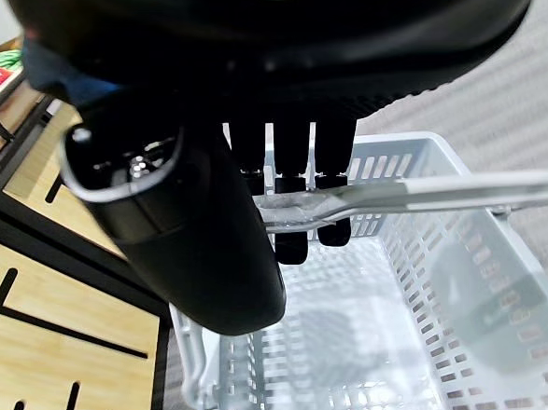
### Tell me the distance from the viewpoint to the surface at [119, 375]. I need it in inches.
22.5 inches

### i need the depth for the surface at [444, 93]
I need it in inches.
36.0 inches

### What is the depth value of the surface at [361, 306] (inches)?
15.2 inches

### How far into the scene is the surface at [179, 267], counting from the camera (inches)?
2.4 inches

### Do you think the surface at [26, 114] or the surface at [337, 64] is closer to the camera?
the surface at [337, 64]

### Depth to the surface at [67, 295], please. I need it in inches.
21.2 inches

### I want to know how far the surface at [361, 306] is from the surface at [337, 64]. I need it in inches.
15.3 inches

